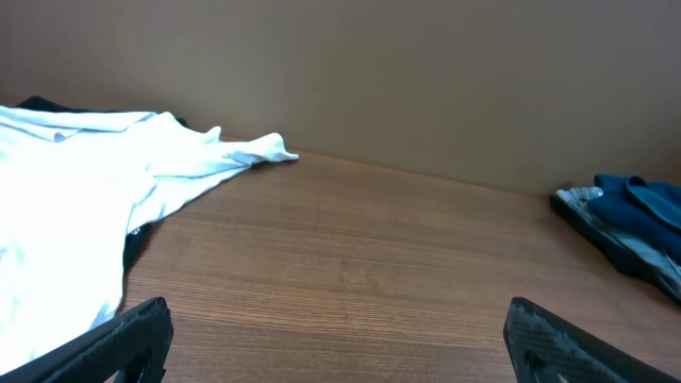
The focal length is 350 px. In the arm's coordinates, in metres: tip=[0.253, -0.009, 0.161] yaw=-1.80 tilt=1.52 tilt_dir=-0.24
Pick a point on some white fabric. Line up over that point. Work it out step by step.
White fabric: pixel (102, 170)
Where the gripper would land: below the image
Offset right in the image ≈ -0.241 m
Offset up in the image ≈ 0.287 m
Image right, in the arm's axes = (cos(yaw), sin(yaw)) = (cos(-1.80), sin(-1.80)) = (-0.227, -0.974)
Image up, in the arm's axes = (-sin(yaw), cos(yaw)) = (0.974, -0.227)
Move = offset right × image right + offset up × image up = -0.241 × (-0.227, -0.974) + 0.287 × (0.974, -0.227) = (0.334, 0.170) m
New position = tip + move = (0.253, -0.009) + (0.334, 0.170) = (0.587, 0.161) m
Length of the move = √(0.334² + 0.170²) = 0.375 m
Lined up before moving (within 0.02 m)? 0.375 ≥ 0.02, so no
